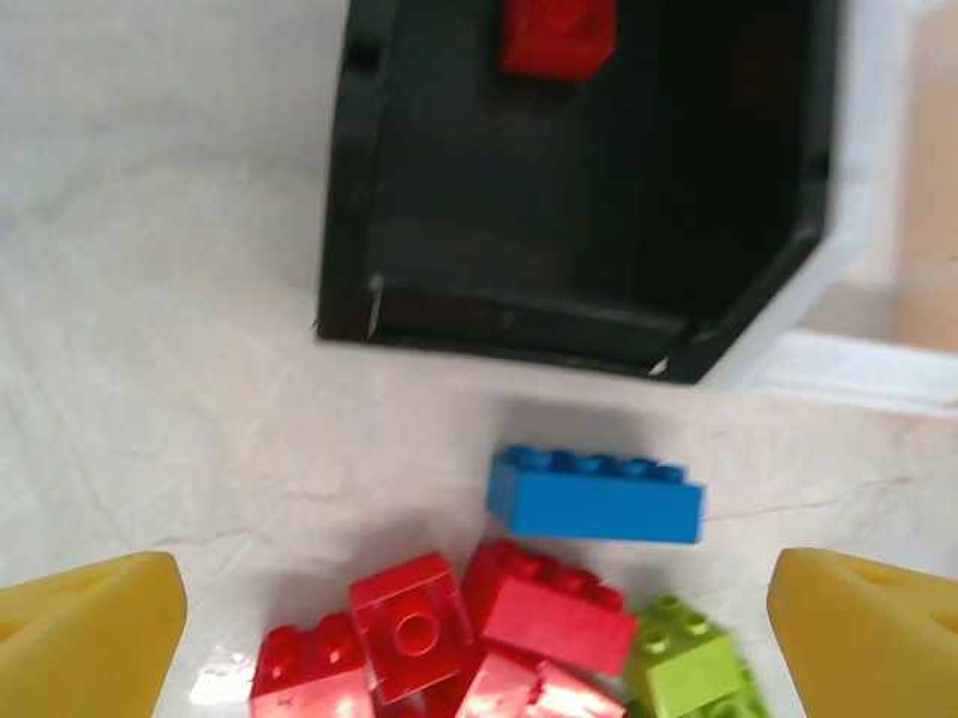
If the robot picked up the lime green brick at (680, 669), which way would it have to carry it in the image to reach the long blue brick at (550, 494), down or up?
Up
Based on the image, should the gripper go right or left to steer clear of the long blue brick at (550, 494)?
Left
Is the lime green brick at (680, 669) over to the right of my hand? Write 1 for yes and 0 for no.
1
